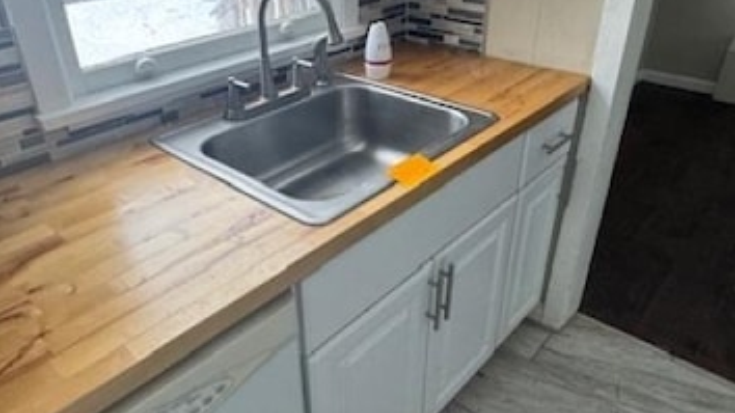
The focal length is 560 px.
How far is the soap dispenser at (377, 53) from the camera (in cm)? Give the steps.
Endpoints: (377, 19), (377, 80)
Actual size ≈ 17.3 cm
Size in pixels = 80 − 19 = 61 px
Depth = focal length × actual size / size in pixels = 560 × 17.3 / 61 = 158.8 cm
